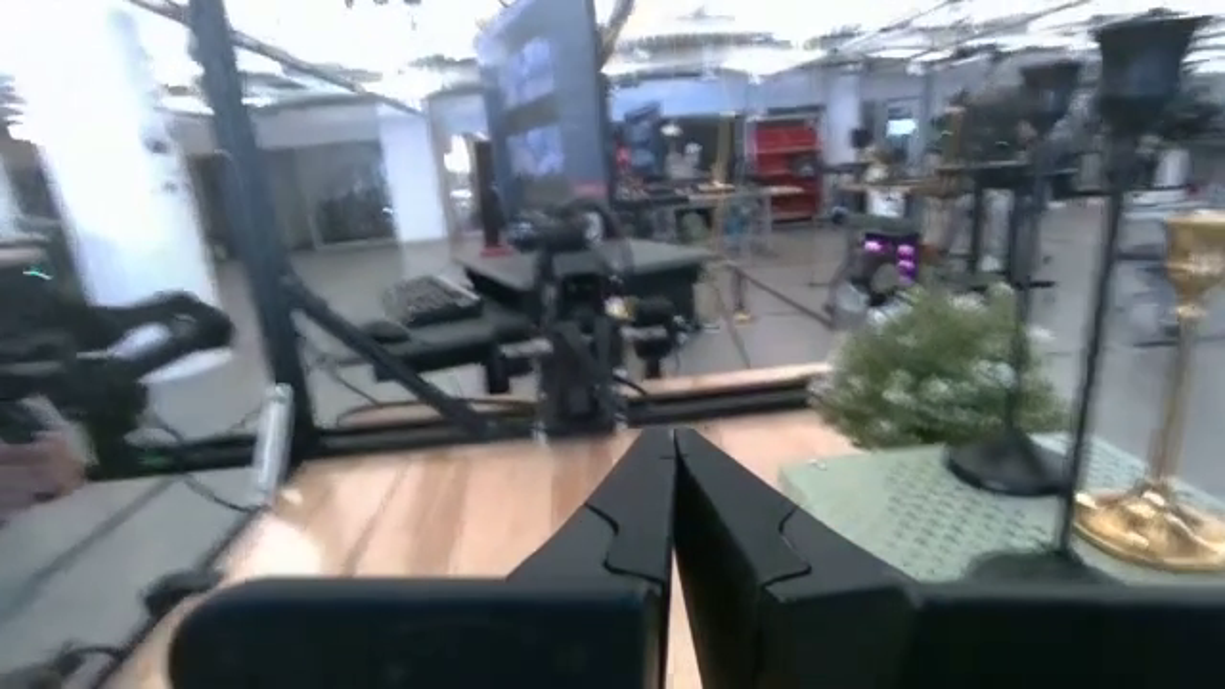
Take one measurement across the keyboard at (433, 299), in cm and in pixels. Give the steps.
Actual size ≈ 17.9 cm
Opposite edges: (385, 306), (475, 294)
Size in pixels = √((475 − 385)² + (306 − 294)²) = 91 px
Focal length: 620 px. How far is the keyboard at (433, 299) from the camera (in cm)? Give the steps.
Depth = focal length × actual size ÷ size in pixels = 620 × 17.9 ÷ 91 = 122.0 cm
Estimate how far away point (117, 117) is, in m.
3.254
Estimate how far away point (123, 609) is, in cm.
52.3
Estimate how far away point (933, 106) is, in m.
4.827
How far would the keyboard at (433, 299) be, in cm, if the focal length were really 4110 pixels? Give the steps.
Depth = focal length × actual size ÷ size in pixels = 4110 × 17.9 ÷ 91 = 808.5 cm
